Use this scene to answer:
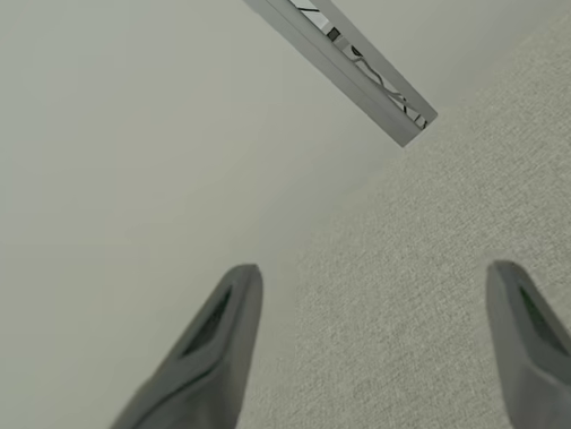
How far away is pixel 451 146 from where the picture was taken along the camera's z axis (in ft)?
1.20

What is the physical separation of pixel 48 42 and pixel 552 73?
59.6cm

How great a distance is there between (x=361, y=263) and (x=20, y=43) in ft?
1.82

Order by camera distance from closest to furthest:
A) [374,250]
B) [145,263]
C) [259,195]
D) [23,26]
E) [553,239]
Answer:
1. [553,239]
2. [374,250]
3. [23,26]
4. [259,195]
5. [145,263]

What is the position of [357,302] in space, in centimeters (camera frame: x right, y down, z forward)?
(4.2, 5.2, 32.3)

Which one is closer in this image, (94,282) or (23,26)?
(23,26)

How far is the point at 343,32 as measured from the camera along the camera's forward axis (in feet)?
2.23

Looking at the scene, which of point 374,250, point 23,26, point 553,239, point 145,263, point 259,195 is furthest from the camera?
point 145,263

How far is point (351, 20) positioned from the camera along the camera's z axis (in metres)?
0.67

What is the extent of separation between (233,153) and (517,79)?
46.6 centimetres

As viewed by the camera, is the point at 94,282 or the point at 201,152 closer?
the point at 201,152

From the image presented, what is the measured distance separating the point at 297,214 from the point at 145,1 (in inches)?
12.94

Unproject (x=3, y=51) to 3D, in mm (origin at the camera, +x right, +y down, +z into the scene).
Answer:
(-330, -193, 714)

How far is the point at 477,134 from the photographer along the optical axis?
34.5cm

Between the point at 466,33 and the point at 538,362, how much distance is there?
66.6 centimetres

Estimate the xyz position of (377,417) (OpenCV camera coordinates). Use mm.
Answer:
(41, 92, 246)

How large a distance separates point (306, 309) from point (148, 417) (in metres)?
0.30

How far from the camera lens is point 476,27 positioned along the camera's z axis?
0.66m

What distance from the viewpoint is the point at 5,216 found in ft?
2.75

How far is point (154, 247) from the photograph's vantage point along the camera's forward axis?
0.85 m

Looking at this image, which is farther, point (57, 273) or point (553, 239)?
point (57, 273)

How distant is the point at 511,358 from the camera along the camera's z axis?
8.2 cm

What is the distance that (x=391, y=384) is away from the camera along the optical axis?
25.2 centimetres
